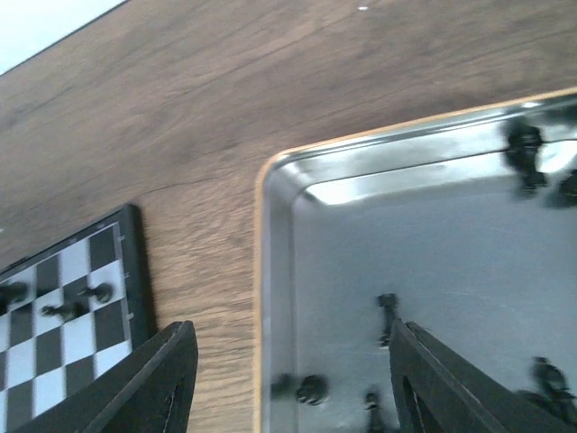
point (457, 349) distance from viewpoint: 0.184 m.
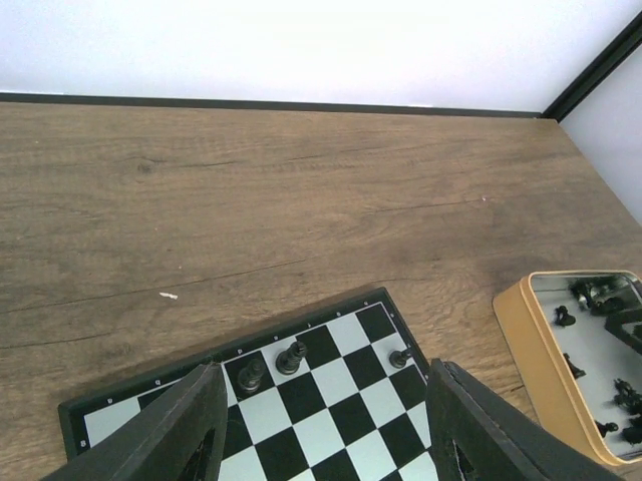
point (554, 23) distance from viewpoint: 0.598 m.
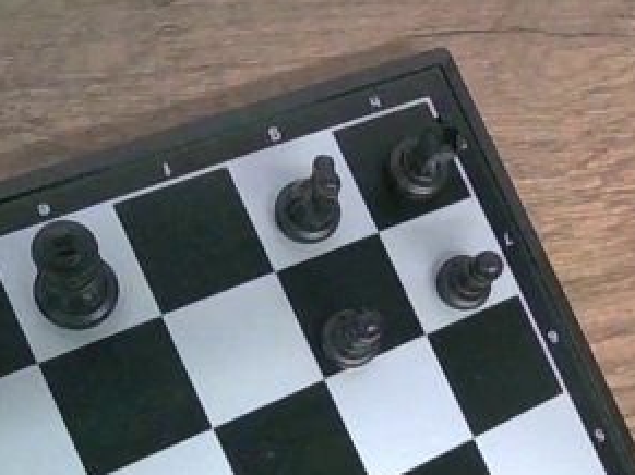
point (160, 378) distance from viewpoint: 0.218 m.
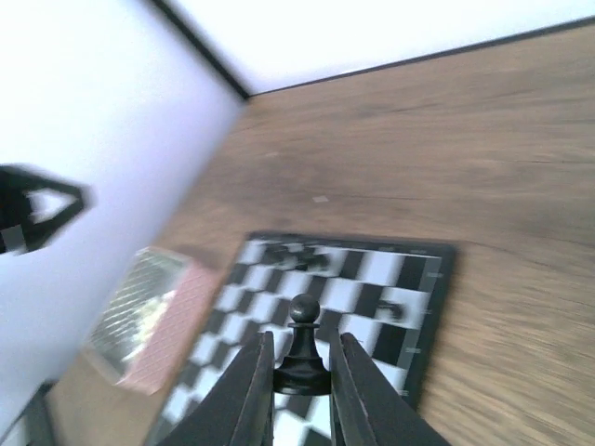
point (185, 317) distance from viewpoint: 0.477 m.
